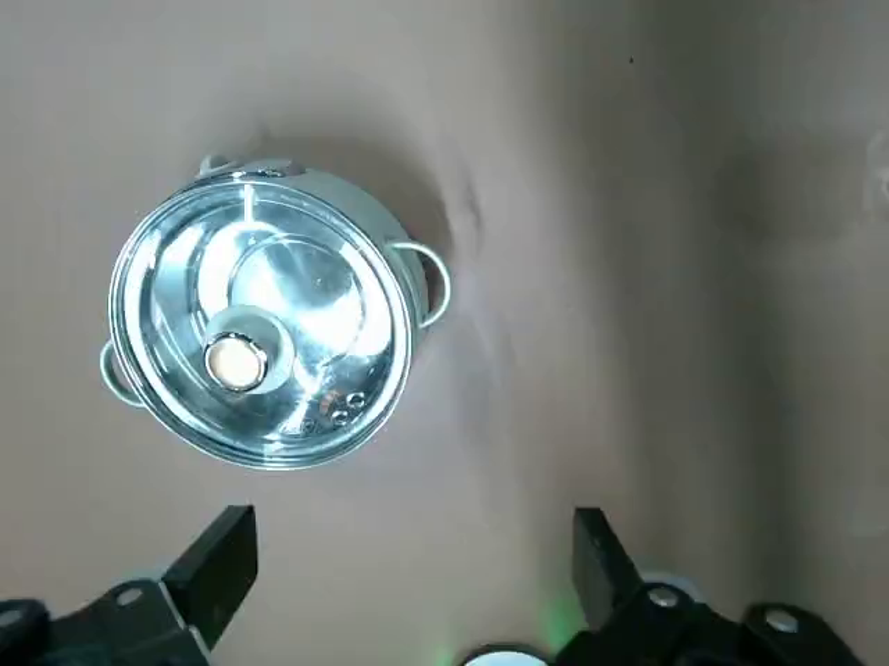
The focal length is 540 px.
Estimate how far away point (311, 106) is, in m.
0.50
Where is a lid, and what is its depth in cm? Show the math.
Position in the image: (260, 325)
Edges: (150, 215), (370, 434)
Size in the image = sqrt((370 - 150)^2 + (434 - 215)^2) = 310 px
True size ≈ 24.5 cm
Depth = focal length * true size / size in the image = 540 * 24.5 / 310 = 42.7 cm
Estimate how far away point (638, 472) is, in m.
0.61
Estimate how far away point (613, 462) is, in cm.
60.5
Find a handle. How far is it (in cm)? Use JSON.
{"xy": [399, 246], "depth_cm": 45.2}
